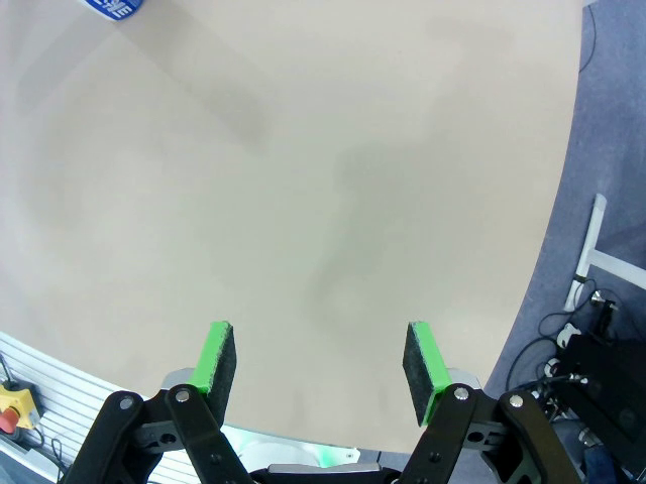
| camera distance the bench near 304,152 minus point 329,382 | -0.049 m |
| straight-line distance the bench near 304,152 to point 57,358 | 0.367 m |
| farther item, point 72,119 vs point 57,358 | Point 57,358 |
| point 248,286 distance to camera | 0.324 m |
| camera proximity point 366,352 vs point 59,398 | Point 366,352 |
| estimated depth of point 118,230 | 0.307 m |
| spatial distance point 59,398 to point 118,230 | 0.450 m |
